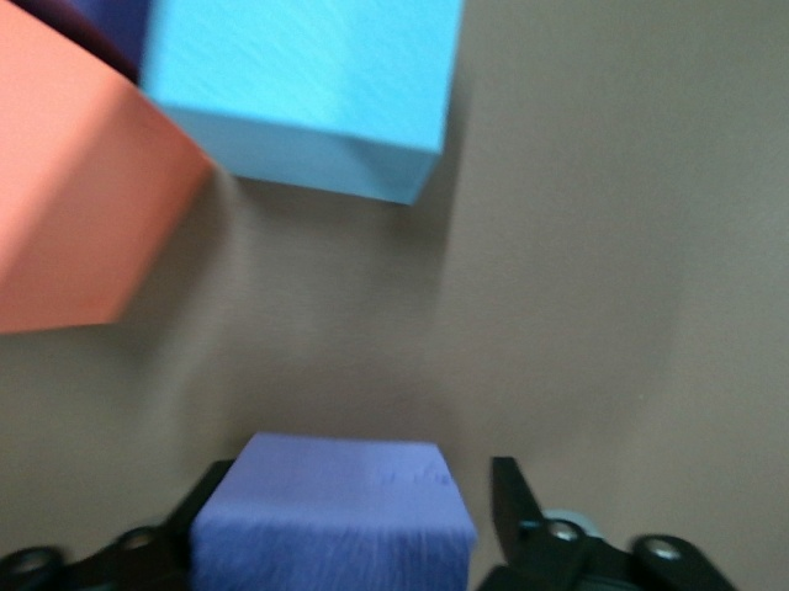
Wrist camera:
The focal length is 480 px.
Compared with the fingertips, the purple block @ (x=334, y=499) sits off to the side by 0.4 cm to the left.
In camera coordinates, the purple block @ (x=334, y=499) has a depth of 11.0 cm.
